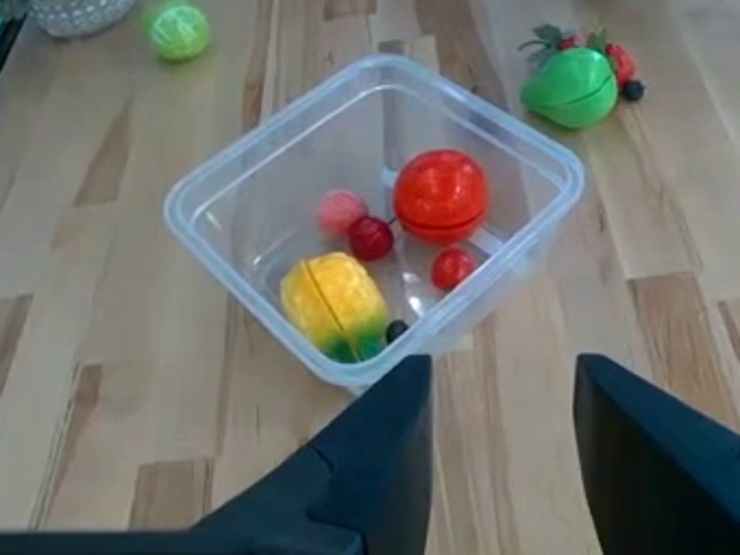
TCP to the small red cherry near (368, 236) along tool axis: 28.6 cm
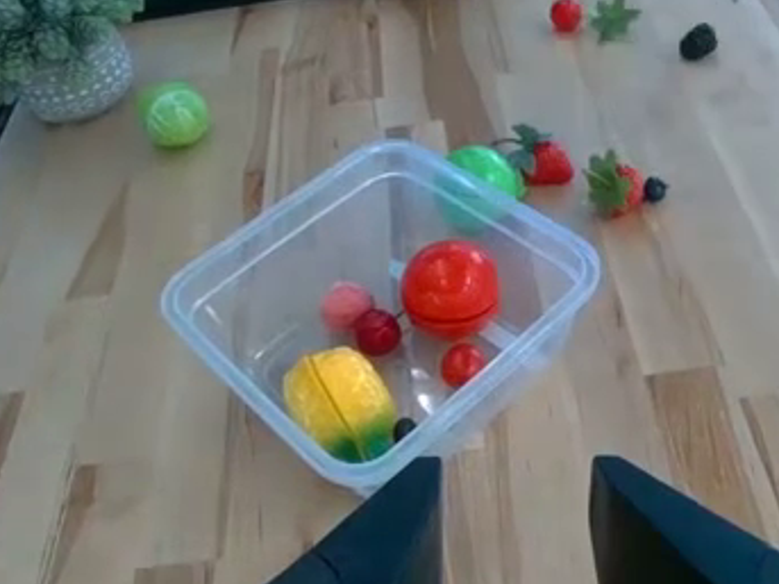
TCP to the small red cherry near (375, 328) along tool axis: 28.7 cm
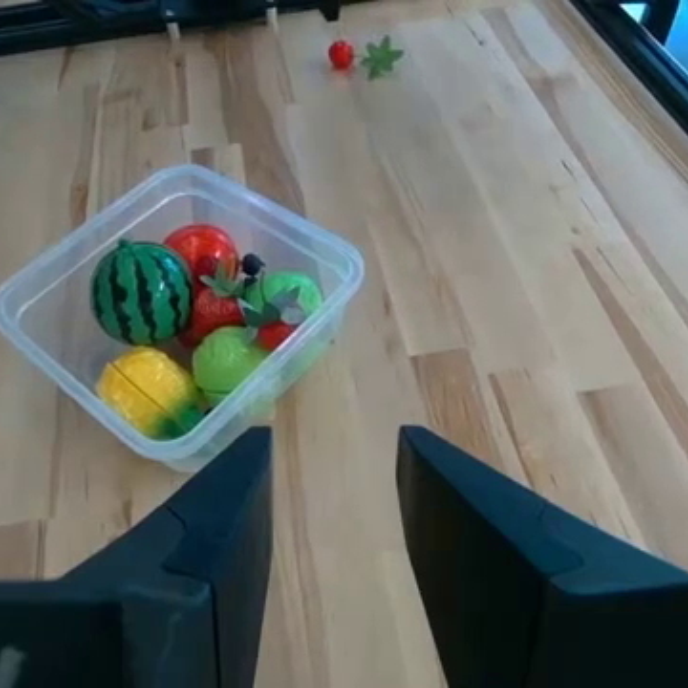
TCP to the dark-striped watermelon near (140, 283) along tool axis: 26.2 cm
